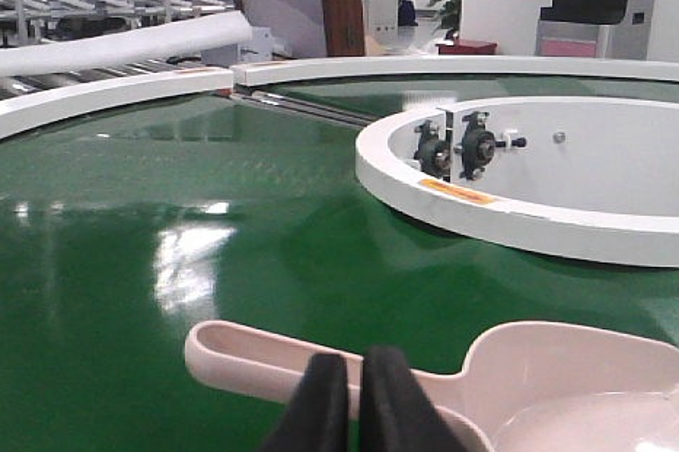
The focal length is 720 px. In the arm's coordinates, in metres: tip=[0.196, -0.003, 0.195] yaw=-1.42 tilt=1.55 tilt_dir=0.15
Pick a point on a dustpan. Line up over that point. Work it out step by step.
Dustpan: at (605, 439)
Going straight down, the gripper lands at: (353, 396)
Offset right in the image: about 0.137 m
Offset up in the image: about 0.208 m, after correcting for the viewing angle (in raw pixels, the point is below the landing spot)
Image right, in the arm's axes = (cos(yaw), sin(yaw)) = (cos(-1.42), sin(-1.42)) = (0.150, -0.989)
Image up, in the arm's axes = (-sin(yaw), cos(yaw)) = (0.989, 0.150)
Move = offset right * image right + offset up * image up = 0.137 * (0.150, -0.989) + 0.208 * (0.989, 0.150) = (0.226, -0.104) m
New position = tip + move = (0.196, -0.003) + (0.226, -0.104) = (0.422, -0.107) m
Distance to move = sqrt(0.226^2 + (-0.104)^2) = 0.249 m
Lined up before moving (within 0.02 m)? 0.249 >= 0.02, so no
